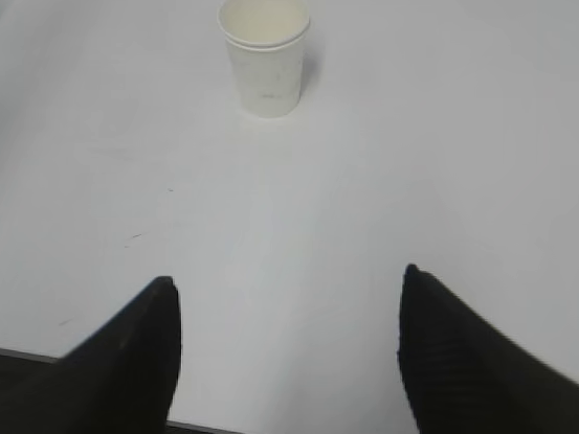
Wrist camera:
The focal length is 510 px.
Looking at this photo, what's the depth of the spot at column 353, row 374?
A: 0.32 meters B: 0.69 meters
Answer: A: 0.32 meters
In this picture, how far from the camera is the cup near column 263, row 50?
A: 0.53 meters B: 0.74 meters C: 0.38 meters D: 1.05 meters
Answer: C: 0.38 meters
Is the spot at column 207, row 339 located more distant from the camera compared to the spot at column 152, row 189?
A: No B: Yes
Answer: A: No
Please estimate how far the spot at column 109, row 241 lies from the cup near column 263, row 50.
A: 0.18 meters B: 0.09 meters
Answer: A: 0.18 meters
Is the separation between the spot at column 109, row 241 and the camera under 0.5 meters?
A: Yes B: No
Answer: A: Yes
